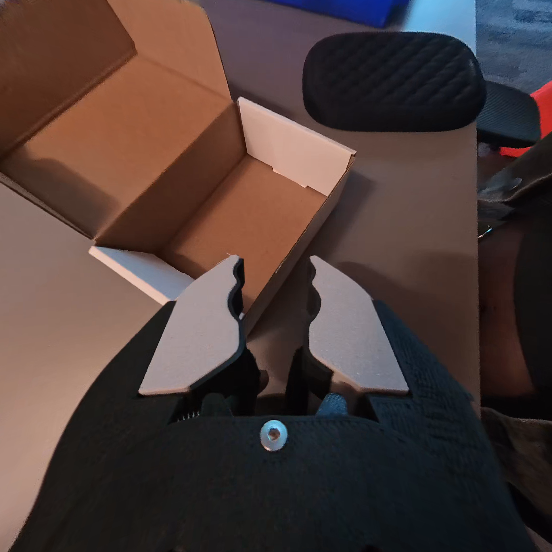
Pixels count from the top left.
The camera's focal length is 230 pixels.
Seen from the camera, which is farther off, pixel (159,237) or pixel (351,376)? Answer in JSON. Answer: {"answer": "pixel (159,237)"}
Find the difference in distance from the camera, pixel (19,376) versus pixel (205,311). Use cm. Roughly is fine. Answer in JSON. Answer: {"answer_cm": 8}
Quick one: depth of pixel (474,258) in cm? Roughly is fine. Answer in JSON. Answer: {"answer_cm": 20}
